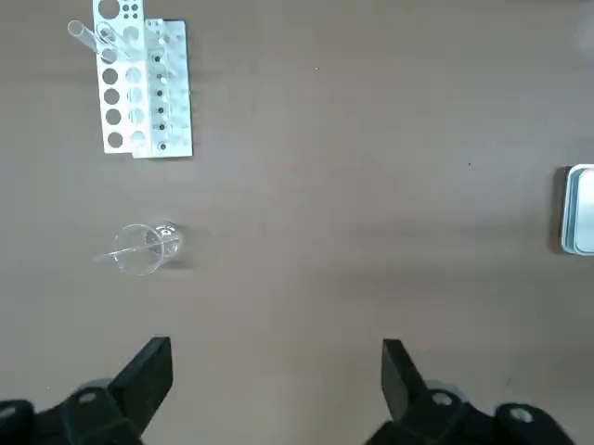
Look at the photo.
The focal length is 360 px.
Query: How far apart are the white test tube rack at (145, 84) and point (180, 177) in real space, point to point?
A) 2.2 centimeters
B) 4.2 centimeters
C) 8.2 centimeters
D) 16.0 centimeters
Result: D
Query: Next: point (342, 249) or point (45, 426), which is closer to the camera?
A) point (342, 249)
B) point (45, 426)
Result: B
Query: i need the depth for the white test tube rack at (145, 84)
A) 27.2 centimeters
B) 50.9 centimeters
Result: B
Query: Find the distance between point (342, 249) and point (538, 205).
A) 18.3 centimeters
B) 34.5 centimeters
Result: B
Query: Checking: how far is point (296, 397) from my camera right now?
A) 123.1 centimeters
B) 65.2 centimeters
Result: B
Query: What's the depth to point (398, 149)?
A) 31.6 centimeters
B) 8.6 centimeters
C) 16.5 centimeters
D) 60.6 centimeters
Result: D
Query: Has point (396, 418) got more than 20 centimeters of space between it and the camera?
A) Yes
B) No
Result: B
